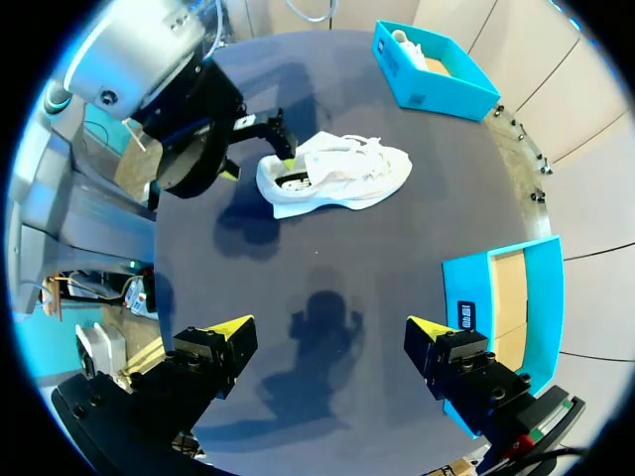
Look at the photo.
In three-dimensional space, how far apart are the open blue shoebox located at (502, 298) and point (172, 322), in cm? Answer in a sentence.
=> The distance is about 77.4 centimetres.
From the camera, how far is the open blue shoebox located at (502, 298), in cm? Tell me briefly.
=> Looks like 36.8 centimetres.
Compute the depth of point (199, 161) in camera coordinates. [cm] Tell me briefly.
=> About 12.0 centimetres.
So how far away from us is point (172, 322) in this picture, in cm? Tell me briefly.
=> Maybe 34.5 centimetres.
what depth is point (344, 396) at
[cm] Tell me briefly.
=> Looks like 33.5 centimetres.
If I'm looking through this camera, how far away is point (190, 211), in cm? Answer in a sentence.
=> It's about 38.9 centimetres away.
